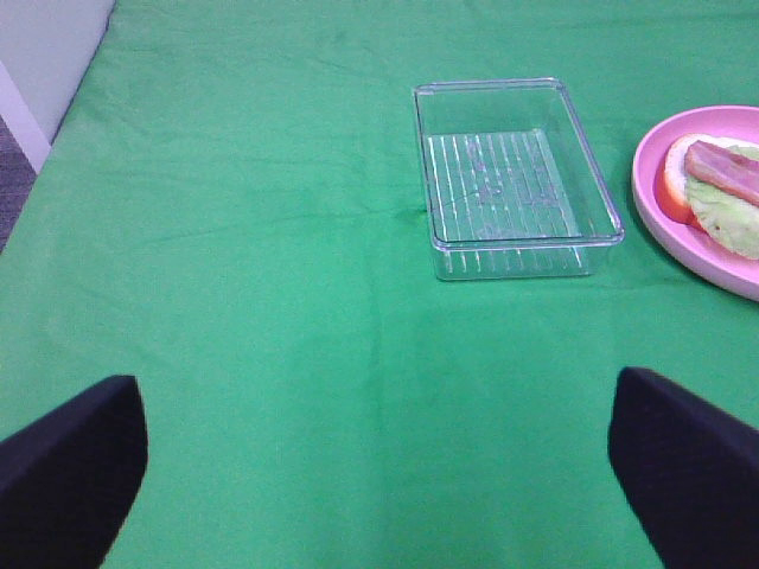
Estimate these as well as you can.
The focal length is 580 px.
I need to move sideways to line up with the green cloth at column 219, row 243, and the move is 12.2 centimeters left.
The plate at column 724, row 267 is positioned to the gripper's right.
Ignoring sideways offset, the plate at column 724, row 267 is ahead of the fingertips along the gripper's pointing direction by 28.3 centimeters.
